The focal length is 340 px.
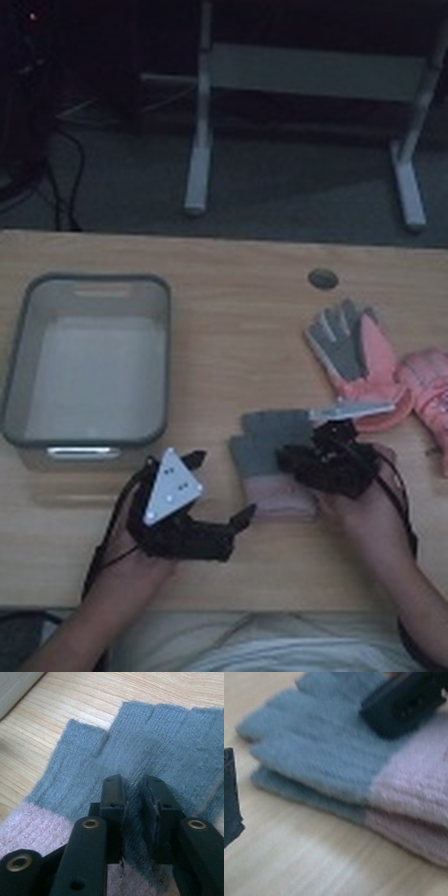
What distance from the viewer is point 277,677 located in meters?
0.269

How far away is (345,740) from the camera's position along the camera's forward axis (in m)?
0.172

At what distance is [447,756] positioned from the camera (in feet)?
0.482

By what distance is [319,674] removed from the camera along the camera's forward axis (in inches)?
8.28

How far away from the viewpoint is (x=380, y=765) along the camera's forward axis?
15.5cm

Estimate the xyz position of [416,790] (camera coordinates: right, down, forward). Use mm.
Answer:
(33, 2, 138)

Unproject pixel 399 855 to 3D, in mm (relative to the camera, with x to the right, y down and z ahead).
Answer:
(28, 31, 150)

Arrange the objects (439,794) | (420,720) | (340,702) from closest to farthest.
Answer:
(439,794) < (420,720) < (340,702)

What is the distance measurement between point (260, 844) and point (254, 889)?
22 mm

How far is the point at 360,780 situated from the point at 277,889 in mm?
56

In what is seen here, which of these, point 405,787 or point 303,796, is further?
point 303,796

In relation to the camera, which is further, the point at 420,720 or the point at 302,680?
the point at 302,680

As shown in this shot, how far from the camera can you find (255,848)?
151mm

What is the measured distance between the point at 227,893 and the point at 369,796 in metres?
0.069

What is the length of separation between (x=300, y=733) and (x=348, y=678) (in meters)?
0.052

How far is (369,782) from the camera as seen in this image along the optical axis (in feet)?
0.487

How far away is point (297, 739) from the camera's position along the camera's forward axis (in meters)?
0.177

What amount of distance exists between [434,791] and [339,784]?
0.043m

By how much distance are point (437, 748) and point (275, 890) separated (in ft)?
0.308

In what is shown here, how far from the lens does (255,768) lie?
7.40 inches

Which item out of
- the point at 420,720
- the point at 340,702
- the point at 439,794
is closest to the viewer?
the point at 439,794

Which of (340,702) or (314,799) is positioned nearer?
(314,799)

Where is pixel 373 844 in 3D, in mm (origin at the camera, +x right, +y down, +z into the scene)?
(17, 27, 153)
